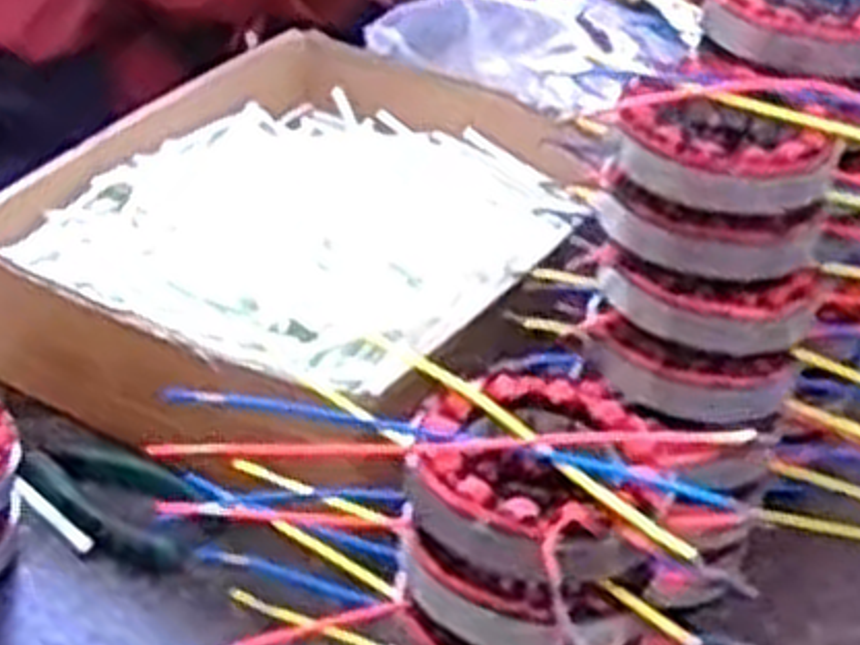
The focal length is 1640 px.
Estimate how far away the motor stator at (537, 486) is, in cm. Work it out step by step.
Edge pixels: (420, 537), (681, 539)
Actual span ~ 8.9 cm
Apparent span = sqrt((681 - 420)**2 + (539 - 537)**2) = 261 px
Distance from the camera = focal length * actual span / apparent span = 1640 * 8.9 / 261 = 55.9 cm
